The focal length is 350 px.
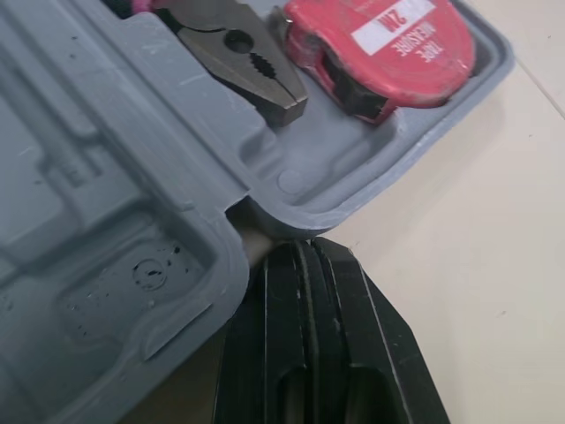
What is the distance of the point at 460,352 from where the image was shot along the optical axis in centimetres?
10.2

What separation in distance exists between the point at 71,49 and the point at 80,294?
0.062 metres

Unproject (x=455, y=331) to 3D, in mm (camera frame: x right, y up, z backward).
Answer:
(51, -37, -104)

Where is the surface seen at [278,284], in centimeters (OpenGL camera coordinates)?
(-0.1, -1.5, -7.0)

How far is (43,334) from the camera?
0.221 feet

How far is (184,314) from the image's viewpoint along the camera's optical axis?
0.069 m

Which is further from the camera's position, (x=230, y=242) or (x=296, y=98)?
(x=296, y=98)

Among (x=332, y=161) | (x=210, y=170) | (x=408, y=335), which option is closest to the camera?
(x=408, y=335)

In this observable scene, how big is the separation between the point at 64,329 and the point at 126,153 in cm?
4.1

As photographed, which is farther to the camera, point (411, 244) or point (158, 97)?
point (411, 244)

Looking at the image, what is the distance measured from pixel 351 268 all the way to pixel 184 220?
39mm

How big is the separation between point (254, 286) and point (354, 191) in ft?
0.116

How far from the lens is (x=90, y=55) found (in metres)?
0.089

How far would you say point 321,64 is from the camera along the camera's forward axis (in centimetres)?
11.2

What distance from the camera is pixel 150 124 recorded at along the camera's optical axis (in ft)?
0.275

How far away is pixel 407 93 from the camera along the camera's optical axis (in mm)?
102

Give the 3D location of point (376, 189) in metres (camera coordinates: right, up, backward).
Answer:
(0.023, 0.005, -0.089)

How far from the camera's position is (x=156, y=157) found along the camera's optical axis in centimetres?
8.1

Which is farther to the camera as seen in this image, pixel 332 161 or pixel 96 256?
pixel 332 161

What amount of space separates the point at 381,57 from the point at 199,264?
8.1 centimetres

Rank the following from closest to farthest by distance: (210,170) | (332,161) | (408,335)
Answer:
1. (408,335)
2. (210,170)
3. (332,161)

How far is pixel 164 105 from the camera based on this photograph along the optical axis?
3.44 inches

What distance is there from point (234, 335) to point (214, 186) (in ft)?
0.111
